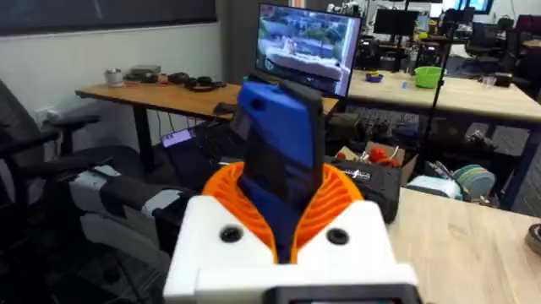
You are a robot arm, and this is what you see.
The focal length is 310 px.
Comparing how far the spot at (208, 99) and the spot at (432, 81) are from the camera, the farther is the spot at (432, 81).
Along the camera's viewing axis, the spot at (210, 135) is 1.13 meters out.
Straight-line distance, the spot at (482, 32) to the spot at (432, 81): 5.06 meters.
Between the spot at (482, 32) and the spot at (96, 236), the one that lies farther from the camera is the spot at (482, 32).
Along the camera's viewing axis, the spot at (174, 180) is 2.54 meters out.
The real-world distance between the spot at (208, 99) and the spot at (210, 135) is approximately 0.81 meters.
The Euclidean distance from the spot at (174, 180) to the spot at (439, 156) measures 2.00 meters.
